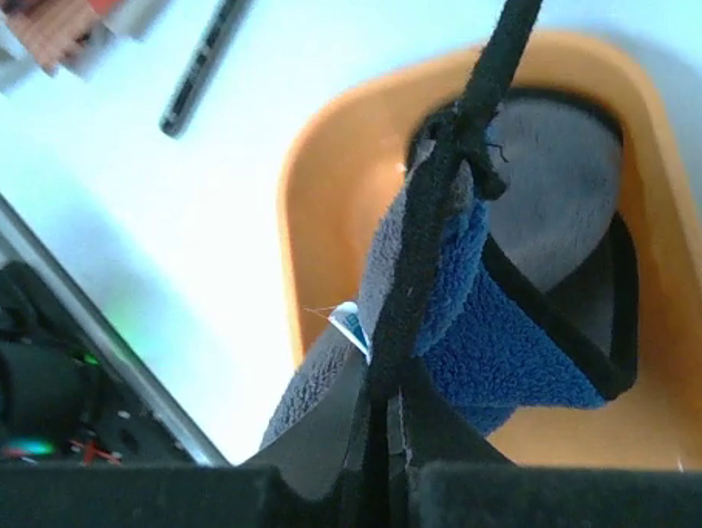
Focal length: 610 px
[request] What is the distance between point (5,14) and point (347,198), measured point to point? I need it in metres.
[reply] 0.275 meters.
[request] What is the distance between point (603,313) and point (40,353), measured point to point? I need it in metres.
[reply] 0.285 meters.
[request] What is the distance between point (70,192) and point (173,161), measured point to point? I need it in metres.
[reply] 0.081 meters.
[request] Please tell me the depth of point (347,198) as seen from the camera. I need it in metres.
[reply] 0.313 meters.
